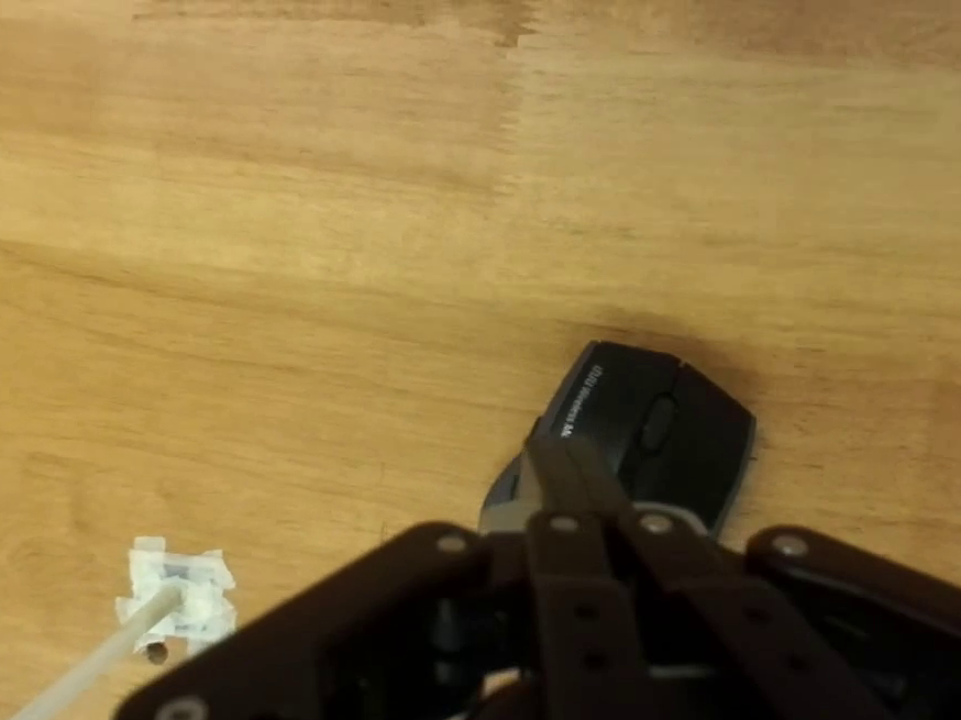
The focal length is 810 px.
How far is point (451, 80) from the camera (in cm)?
26.0
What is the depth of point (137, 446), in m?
0.300
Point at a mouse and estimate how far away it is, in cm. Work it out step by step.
Pixel: (667, 427)
Endpoints: (567, 374), (740, 481)
Apparent span = sqrt((740 - 567)^2 + (481 - 374)^2) = 203 px
Actual span: about 6.1 cm
Depth = focal length * actual span / apparent span = 810 * 6.1 / 203 = 24.3 cm
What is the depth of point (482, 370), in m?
0.270
